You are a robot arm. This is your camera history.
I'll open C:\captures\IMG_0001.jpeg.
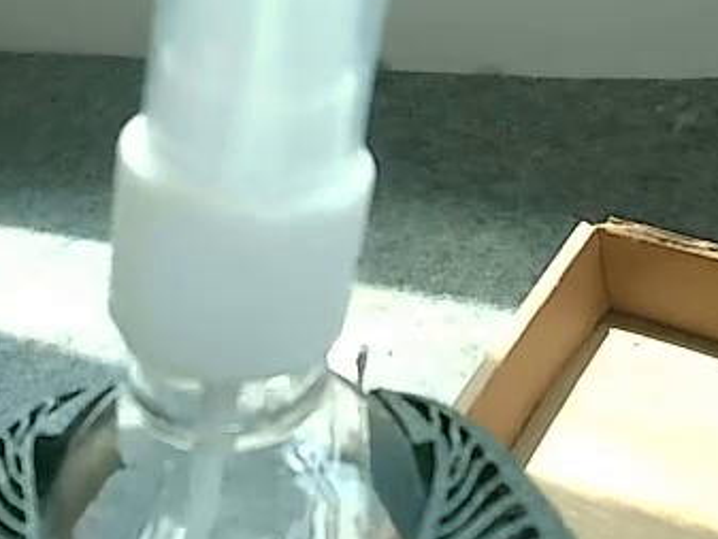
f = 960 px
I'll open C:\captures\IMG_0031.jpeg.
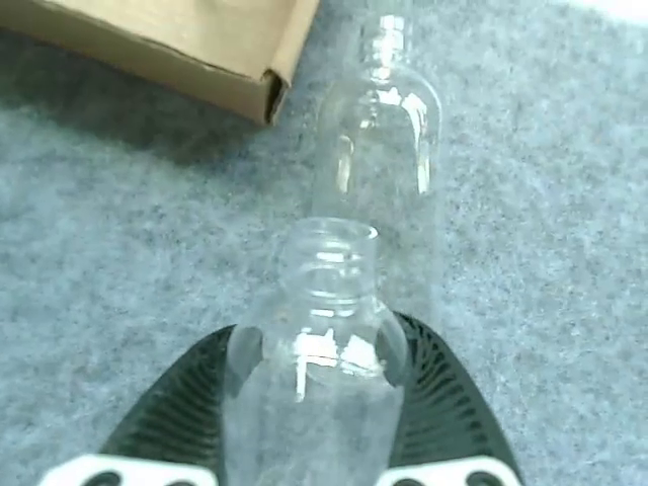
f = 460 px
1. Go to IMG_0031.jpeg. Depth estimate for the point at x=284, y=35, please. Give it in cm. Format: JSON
{"estimate_cm": 12.2}
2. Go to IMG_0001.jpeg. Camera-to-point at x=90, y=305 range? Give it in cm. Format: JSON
{"estimate_cm": 41.9}
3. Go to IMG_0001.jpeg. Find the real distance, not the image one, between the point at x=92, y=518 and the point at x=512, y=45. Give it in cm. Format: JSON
{"estimate_cm": 40.8}
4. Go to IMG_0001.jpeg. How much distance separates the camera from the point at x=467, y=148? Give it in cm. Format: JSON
{"estimate_cm": 44.8}
